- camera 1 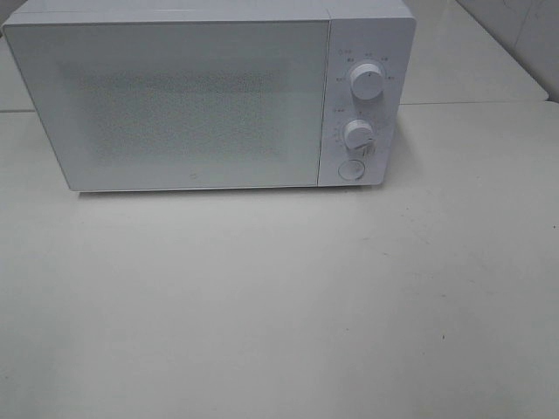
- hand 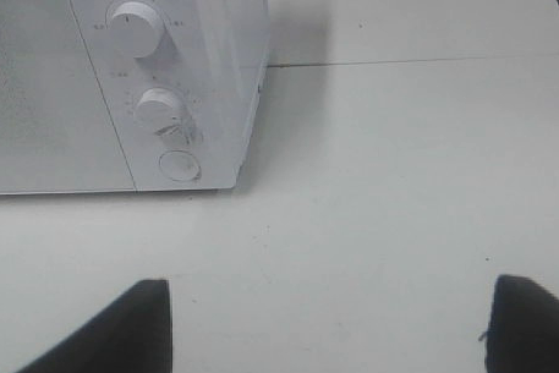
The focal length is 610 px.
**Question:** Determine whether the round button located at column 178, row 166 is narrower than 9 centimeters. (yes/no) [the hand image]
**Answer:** yes

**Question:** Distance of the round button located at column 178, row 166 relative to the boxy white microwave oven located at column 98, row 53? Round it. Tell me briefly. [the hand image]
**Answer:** roughly 12 centimeters

